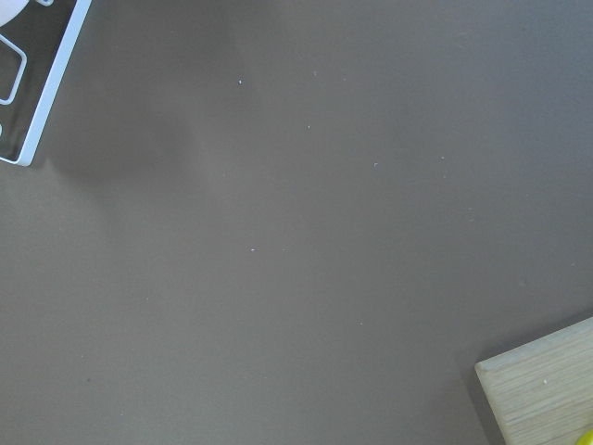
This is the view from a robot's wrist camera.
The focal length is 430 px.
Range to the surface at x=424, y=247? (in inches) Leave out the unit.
12.9
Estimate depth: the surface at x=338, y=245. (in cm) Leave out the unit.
33.3
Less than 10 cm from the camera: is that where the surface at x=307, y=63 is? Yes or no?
No
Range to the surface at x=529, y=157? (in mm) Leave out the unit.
325
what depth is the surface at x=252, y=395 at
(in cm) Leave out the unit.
33.3
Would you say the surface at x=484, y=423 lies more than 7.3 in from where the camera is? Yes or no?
Yes
